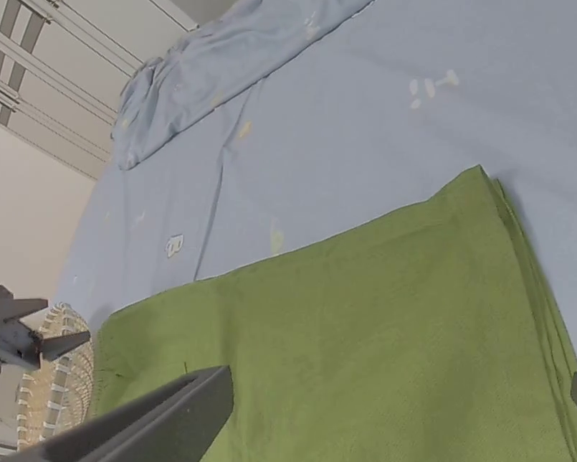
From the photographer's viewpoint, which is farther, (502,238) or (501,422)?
(502,238)

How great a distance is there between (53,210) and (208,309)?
3746 mm

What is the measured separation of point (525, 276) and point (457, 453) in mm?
102

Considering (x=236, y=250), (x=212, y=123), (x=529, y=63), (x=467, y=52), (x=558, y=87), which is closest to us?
(x=558, y=87)

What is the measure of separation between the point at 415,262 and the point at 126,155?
2.985 ft

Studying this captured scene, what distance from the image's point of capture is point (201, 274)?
0.45 m

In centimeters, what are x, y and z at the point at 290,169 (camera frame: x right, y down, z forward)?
(0.1, -6.5, 39.6)

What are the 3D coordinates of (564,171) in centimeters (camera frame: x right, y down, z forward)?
(16.2, -3.4, 17.7)

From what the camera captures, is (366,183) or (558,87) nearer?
(558,87)

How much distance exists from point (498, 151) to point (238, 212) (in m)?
0.30

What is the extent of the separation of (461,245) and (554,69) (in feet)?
0.50

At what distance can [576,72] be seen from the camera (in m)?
0.19

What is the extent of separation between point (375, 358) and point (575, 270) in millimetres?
128

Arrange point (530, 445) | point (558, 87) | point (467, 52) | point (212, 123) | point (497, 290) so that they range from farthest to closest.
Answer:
1. point (212, 123)
2. point (467, 52)
3. point (558, 87)
4. point (497, 290)
5. point (530, 445)

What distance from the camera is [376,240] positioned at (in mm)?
261

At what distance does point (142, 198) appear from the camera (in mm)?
765

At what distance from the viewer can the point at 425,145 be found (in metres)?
0.27

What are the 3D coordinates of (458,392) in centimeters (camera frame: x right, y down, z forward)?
(8.5, 8.8, 17.5)

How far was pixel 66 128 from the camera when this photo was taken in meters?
1.91

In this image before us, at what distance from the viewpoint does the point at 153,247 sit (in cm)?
59.8

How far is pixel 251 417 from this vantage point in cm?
27.1

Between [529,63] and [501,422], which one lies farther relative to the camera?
[529,63]

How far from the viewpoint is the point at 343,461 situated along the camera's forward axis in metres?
0.20
